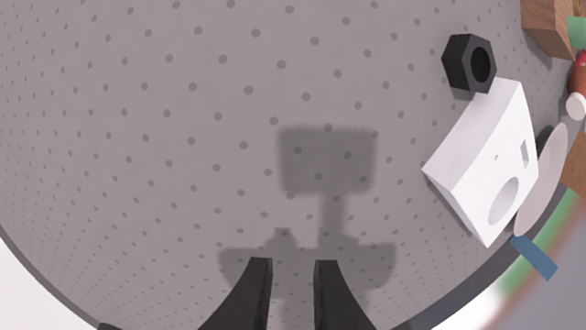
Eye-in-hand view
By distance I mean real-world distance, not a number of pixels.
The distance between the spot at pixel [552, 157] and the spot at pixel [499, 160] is 21.3 centimetres.
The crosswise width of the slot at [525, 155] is 0.9 centimetres.
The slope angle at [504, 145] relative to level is 0°.
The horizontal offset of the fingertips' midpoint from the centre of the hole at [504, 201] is 16.1 centimetres.
